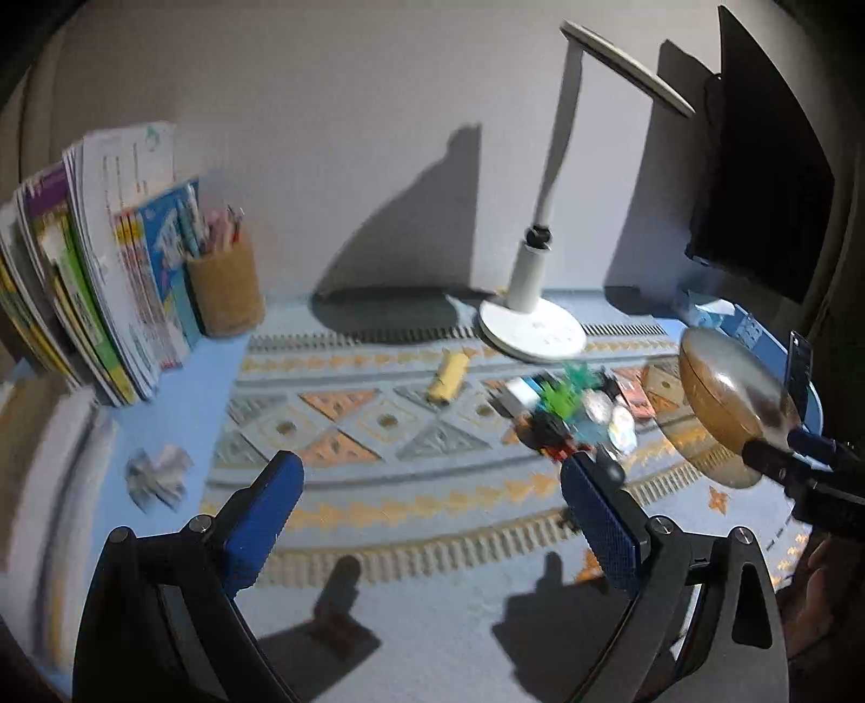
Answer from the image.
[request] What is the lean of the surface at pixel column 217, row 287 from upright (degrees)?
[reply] 3
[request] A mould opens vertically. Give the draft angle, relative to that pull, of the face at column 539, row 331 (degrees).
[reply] 88
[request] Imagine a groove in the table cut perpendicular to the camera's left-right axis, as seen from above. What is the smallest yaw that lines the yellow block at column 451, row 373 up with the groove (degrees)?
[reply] 13
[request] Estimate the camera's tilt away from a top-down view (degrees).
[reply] 52
